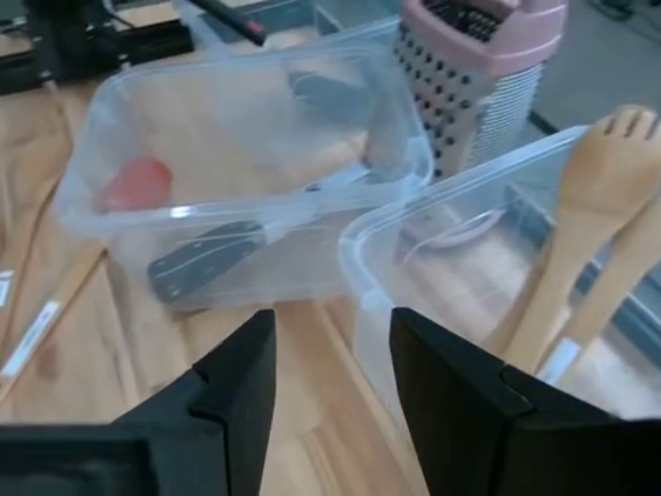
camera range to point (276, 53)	15.9 inches
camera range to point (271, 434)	13.6 inches
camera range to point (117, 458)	1.3 inches
